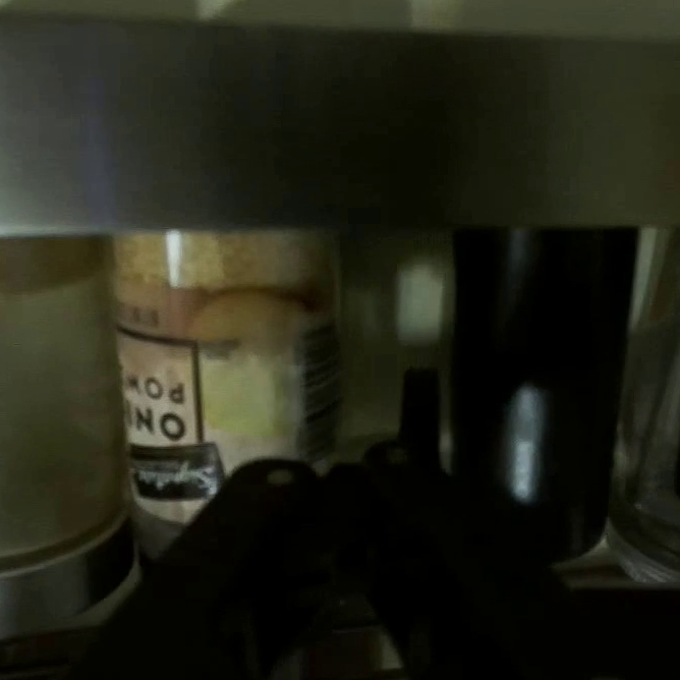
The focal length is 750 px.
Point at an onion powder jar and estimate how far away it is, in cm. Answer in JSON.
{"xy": [229, 370], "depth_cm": 13.2}
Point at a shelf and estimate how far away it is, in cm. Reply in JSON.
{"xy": [413, 127], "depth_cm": 9.4}
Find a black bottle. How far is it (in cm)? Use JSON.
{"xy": [542, 370], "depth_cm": 14.7}
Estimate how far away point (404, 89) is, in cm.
9.3
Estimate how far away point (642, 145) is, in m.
0.101
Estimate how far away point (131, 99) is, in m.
0.087
